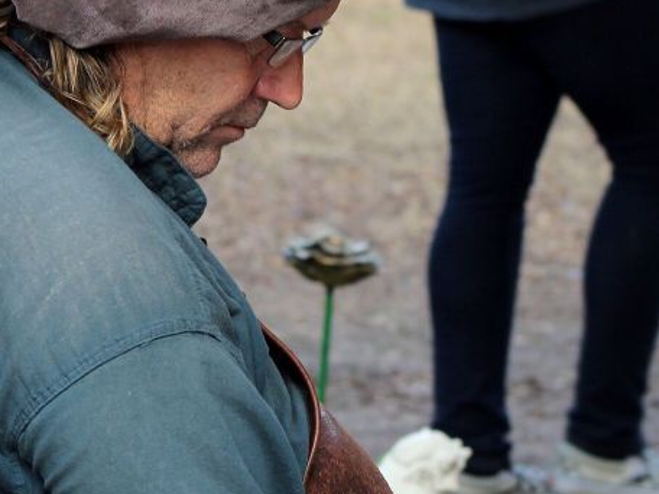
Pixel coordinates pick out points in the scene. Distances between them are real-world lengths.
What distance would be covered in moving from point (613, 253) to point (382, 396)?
2074 mm

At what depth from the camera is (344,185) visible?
39.8ft

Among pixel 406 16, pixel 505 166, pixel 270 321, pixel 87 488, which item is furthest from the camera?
pixel 406 16

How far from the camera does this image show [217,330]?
109 inches

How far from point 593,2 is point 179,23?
11.1ft

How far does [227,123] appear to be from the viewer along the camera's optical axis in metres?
3.15

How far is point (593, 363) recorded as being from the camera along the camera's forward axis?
6776 millimetres

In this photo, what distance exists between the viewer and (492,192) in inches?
259

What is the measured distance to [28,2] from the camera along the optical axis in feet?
9.52

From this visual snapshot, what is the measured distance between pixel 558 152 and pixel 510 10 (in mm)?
6625

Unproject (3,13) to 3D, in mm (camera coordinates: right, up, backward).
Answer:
(-265, 190, -3030)

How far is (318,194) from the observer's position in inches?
470

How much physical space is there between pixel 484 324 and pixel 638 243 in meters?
0.34

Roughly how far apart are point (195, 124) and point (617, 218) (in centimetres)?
351

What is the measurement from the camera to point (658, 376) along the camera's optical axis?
8.89 m

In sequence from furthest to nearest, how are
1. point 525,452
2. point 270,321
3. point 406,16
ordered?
1. point 406,16
2. point 270,321
3. point 525,452

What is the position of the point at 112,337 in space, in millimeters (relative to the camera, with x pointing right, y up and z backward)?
(-155, -64, -2660)

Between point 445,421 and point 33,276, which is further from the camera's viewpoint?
point 445,421

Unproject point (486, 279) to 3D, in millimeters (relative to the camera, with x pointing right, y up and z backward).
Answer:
(280, -58, -6654)

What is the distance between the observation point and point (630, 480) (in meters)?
6.98

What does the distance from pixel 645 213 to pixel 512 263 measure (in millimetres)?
338

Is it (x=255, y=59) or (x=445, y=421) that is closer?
(x=255, y=59)
